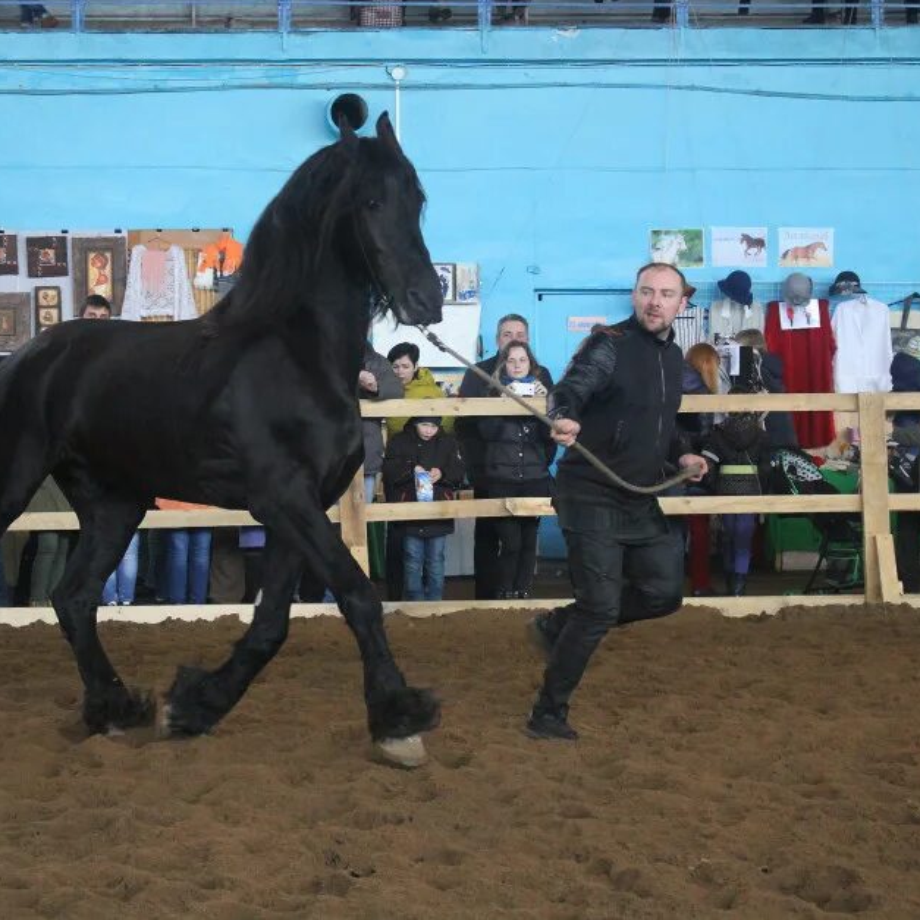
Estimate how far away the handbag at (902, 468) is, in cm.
975.0
